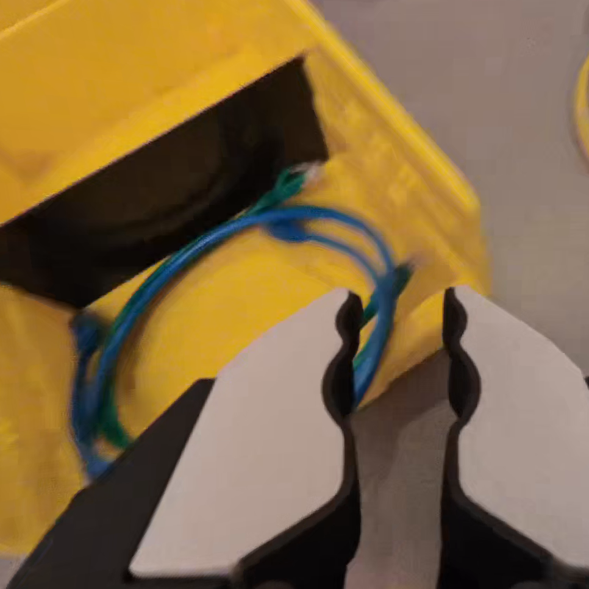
dist the surface at (228, 369) to the surface at (421, 533)? Answer: Roughly 6.7 in.
The surface at (421, 533) vs the surface at (538, 17): is the first one farther from the camera? Write 1 for yes and 0 for no. Answer: 0
Tell me how far into the scene the surface at (130, 313) sits, measured from the camera. Answer: Somewhere near 11.8 in.
Find the depth of the surface at (178, 437). Answer: Close to 3.4 in.
Please report the distance between the lens and the surface at (228, 369). Answer: Looks like 3.9 in.
